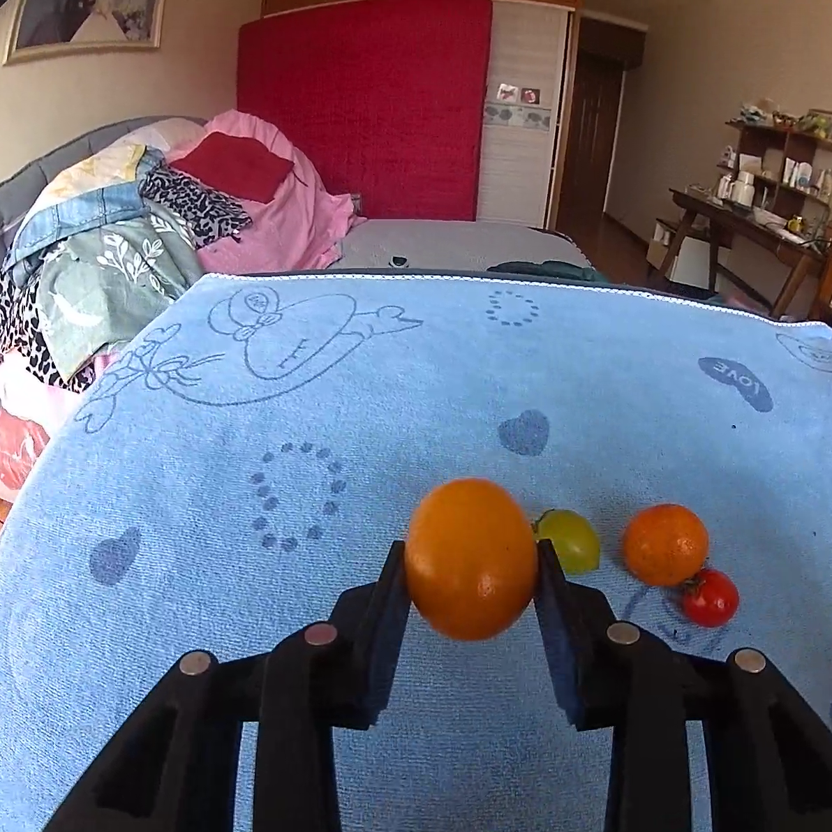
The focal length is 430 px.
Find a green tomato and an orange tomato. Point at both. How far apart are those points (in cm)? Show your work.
Green tomato: pixel (574, 541), depth ≈ 17.3 cm
Orange tomato: pixel (470, 544), depth ≈ 10.1 cm
Gap across the image ≈ 4.6 cm
Depth gap = 17.3 - 10.1 = 7.2 cm
Straight-line distance = √(gap across the image² + depth gap²) = √(4.6² + 7.2²) = 8.5 cm
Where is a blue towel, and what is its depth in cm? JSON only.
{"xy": [241, 471], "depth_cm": 20.2}
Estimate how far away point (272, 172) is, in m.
1.284
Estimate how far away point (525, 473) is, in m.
0.224
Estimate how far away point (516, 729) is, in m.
0.131
